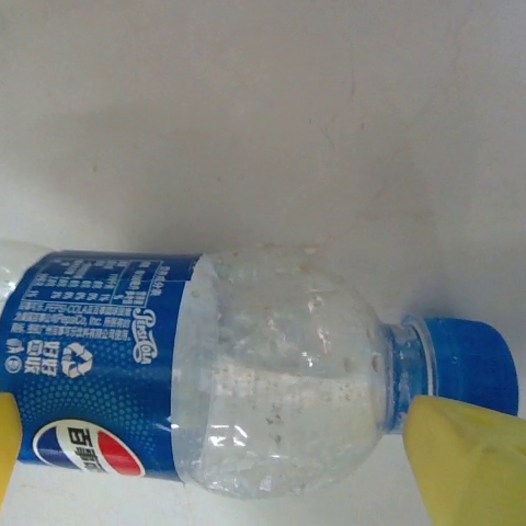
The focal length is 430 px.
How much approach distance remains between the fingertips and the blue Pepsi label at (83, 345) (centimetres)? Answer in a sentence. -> The approach depth from the fingertips to the blue Pepsi label at (83, 345) is about 0.6 cm.
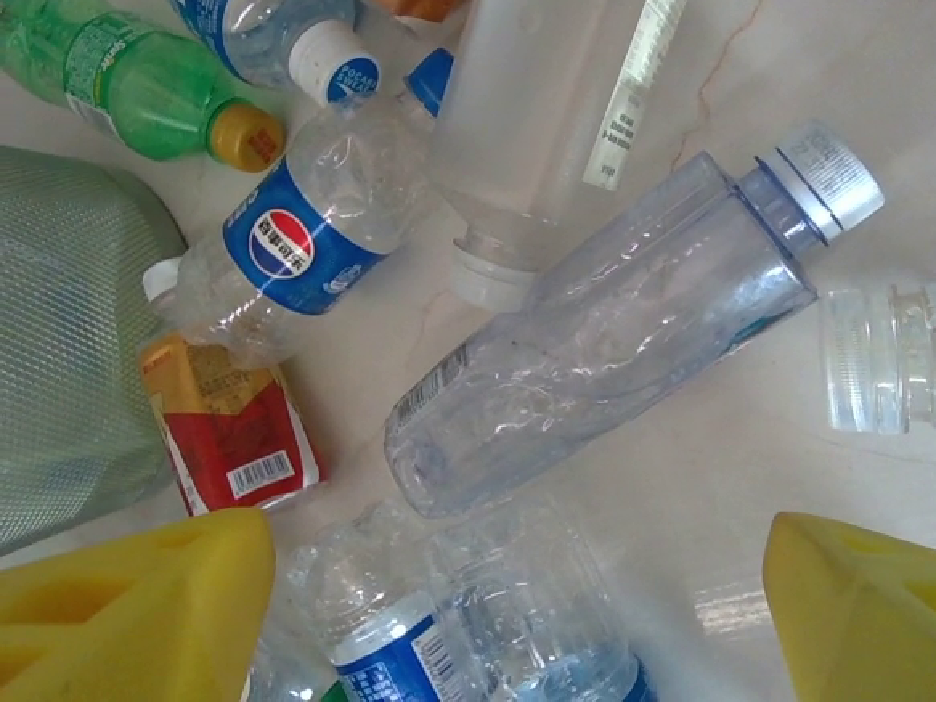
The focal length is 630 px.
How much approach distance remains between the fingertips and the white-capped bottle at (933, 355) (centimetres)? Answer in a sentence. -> The approach depth from the fingertips to the white-capped bottle at (933, 355) is about 6.7 cm.
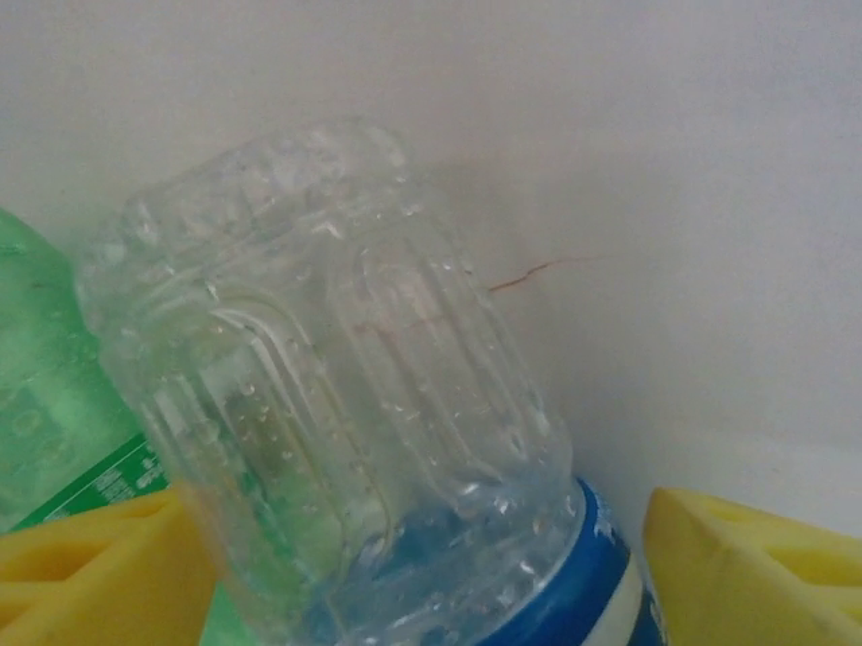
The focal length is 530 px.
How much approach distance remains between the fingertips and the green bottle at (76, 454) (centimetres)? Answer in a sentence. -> The approach depth from the fingertips to the green bottle at (76, 454) is about 1.0 cm.
